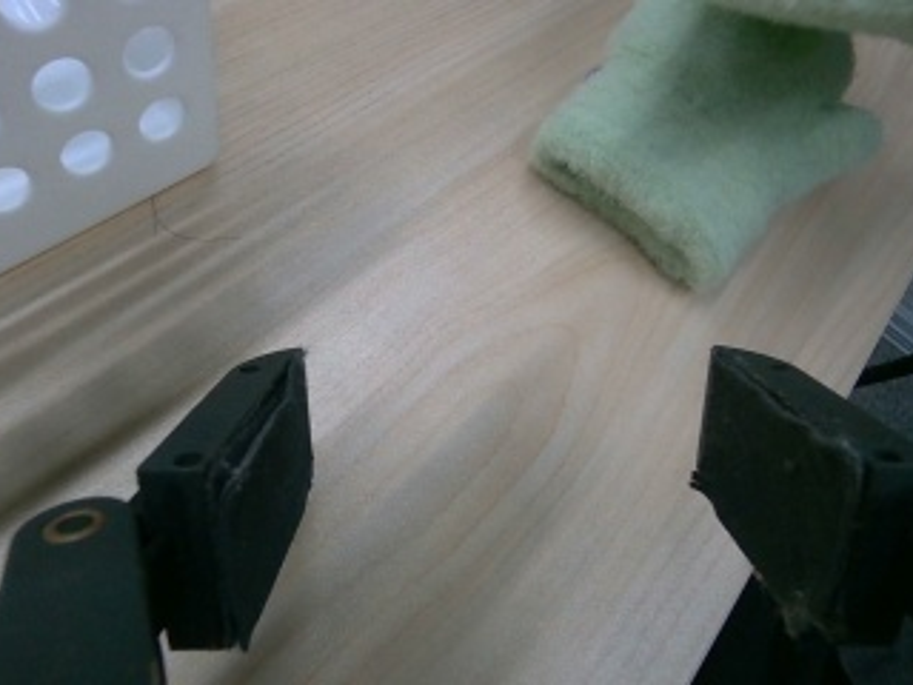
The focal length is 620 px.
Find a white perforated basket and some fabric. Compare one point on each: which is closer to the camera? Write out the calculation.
White perforated basket: pixel (38, 101), depth ≈ 9.5 cm
Fabric: pixel (706, 129), depth ≈ 16.1 cm
Comparison: 9.5 < 16.1
Closer: white perforated basket
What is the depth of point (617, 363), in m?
0.145
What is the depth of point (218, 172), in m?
0.141
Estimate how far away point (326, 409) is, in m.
0.122
